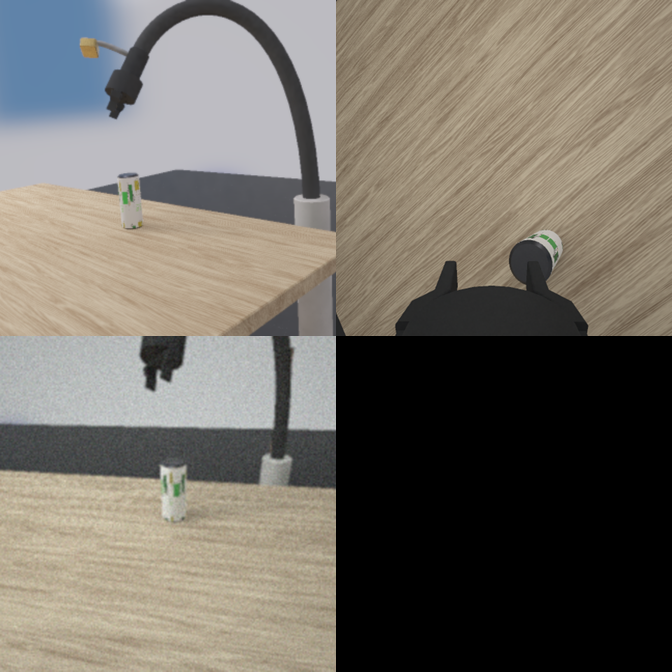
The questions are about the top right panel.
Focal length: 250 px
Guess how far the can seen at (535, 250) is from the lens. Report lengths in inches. 11.6in
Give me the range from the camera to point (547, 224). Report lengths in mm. 426mm
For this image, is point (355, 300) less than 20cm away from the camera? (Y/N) N
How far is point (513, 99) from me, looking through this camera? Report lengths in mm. 477mm
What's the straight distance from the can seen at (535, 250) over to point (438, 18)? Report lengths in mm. 548mm
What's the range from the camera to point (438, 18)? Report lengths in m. 0.563m
